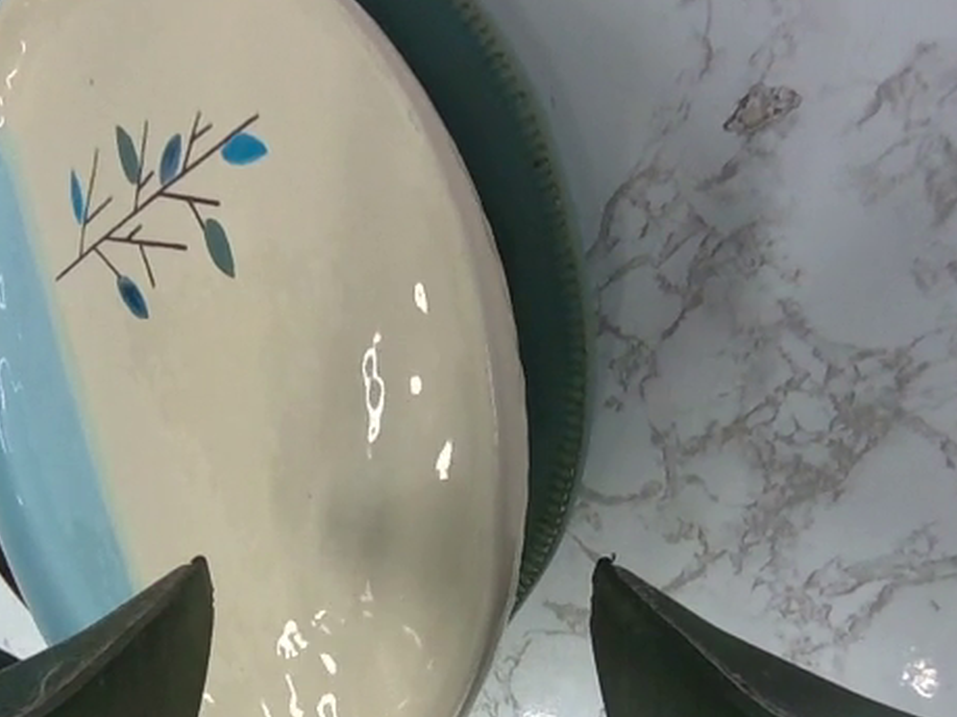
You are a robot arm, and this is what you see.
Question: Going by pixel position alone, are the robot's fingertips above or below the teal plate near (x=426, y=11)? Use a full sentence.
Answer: The robot's fingertips appear below the teal plate near (x=426, y=11) in the 2D image.

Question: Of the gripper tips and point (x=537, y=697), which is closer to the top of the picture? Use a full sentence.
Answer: The gripper tips are nearer the top of the picture than point (x=537, y=697).

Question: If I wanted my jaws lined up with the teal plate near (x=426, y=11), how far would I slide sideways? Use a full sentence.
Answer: To line the gripper up with the teal plate, it needs to move 0.6 cm to the right.

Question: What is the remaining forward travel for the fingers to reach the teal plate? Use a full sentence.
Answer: Along the tool axis, the teal plate sits beyond the tool tip by 8.8 cm.

